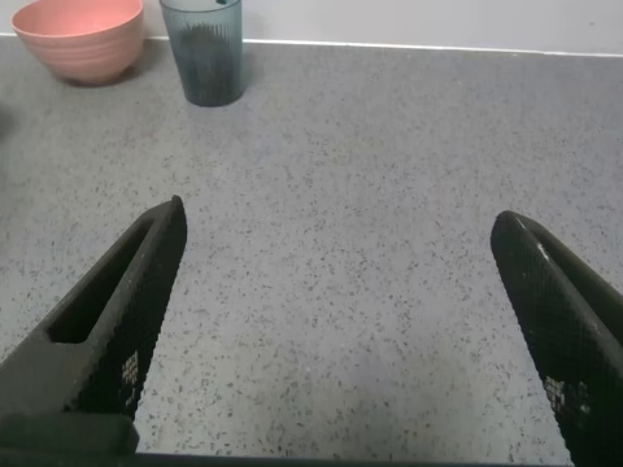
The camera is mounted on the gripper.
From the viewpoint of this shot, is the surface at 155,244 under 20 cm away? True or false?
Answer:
true
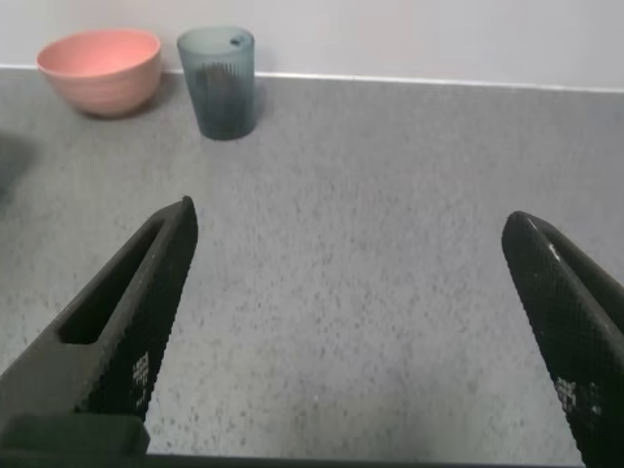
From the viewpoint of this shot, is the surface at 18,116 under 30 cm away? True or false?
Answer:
false
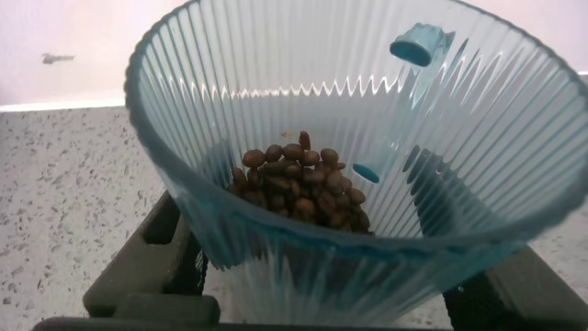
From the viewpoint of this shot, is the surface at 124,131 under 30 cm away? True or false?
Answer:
true
